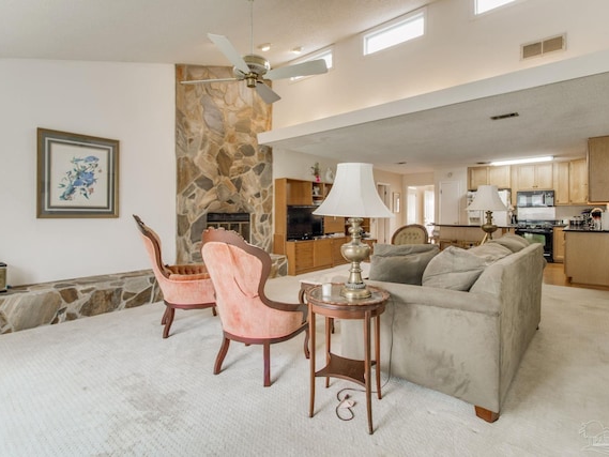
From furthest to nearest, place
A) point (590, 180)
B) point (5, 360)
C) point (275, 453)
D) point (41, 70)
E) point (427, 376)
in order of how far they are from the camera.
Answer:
1. point (590, 180)
2. point (41, 70)
3. point (5, 360)
4. point (427, 376)
5. point (275, 453)

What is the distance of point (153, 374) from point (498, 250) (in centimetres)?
275

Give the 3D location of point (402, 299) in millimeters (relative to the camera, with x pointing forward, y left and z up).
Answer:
(2071, -604, -435)

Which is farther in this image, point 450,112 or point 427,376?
point 450,112

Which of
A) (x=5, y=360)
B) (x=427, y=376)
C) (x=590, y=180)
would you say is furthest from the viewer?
(x=590, y=180)

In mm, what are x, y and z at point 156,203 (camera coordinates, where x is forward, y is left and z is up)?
(4787, 2149, 359)

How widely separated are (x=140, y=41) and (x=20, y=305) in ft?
10.3

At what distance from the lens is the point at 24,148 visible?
11.9 feet

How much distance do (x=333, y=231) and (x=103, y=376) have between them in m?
5.55

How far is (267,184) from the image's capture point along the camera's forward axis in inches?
247

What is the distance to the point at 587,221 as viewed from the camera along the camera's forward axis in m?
6.51

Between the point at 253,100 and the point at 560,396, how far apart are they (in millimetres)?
5754

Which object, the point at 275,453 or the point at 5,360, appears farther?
the point at 5,360

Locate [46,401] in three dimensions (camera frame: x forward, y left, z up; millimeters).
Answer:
(2012, 1589, -1066)

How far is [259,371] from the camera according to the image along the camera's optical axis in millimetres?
2421

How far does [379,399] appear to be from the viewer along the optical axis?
6.71 feet

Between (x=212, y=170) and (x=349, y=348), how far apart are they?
3.99 metres

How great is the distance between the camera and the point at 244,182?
5885 mm

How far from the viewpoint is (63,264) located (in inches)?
155

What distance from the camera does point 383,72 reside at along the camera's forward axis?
5.03 meters

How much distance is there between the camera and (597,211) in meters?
5.78

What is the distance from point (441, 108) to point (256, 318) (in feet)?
10.9

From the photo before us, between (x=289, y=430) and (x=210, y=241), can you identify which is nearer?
(x=289, y=430)
